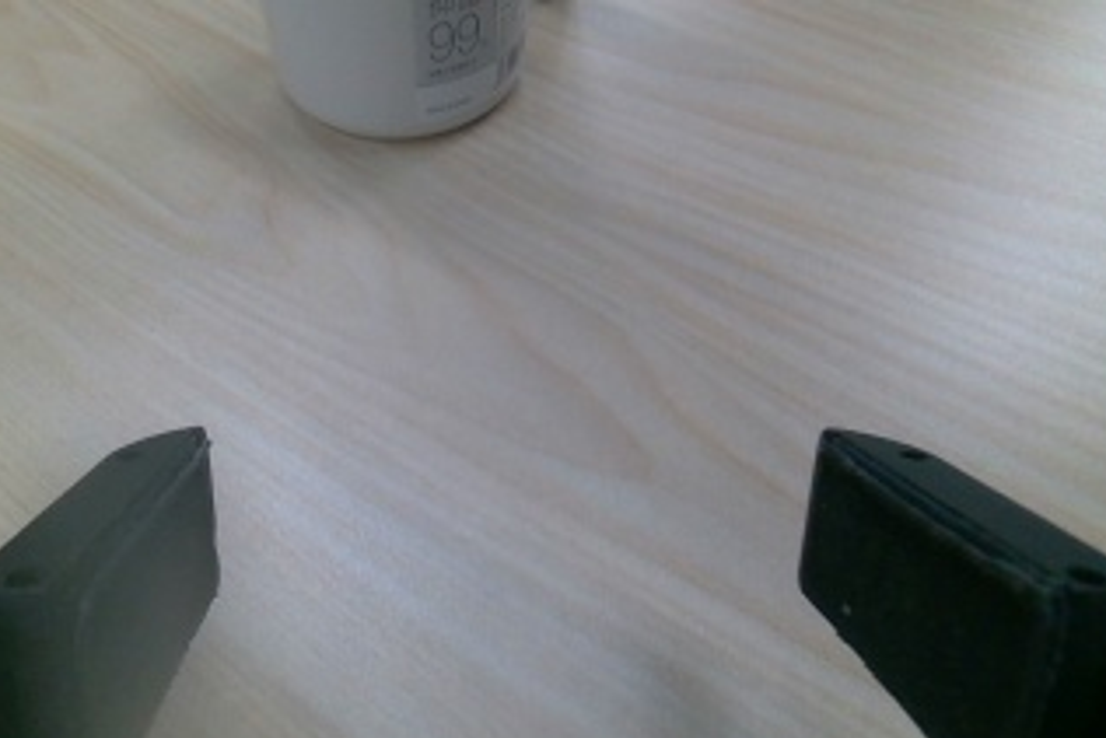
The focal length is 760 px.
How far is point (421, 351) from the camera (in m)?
0.169
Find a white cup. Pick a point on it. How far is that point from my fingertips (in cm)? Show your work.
Where the fingertips would meet: pixel (503, 463), depth: about 11.2 cm
White cup: pixel (397, 64), depth: about 18.1 cm
Forward = object depth - fingertip depth = 18.1 - 11.2 = 6.9 cm
Right of the fingertips: about -2.0 cm
Down from the fingertips: about -9.1 cm
Straight-line distance = sqrt(forward^2 + right^2 + down^2) = sqrt(6.9^2 + (-2.0)^2 + (-9.1)^2) = 11.6 cm
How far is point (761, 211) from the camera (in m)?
0.189
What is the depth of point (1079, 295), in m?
0.173
